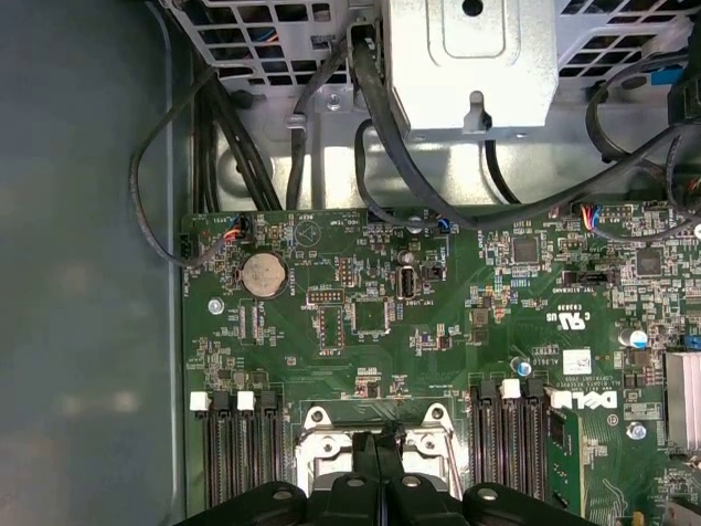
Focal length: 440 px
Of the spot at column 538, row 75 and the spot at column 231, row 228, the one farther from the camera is the spot at column 231, row 228.
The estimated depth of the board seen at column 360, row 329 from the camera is 20.5 cm.
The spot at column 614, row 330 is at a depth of 20.4 cm.
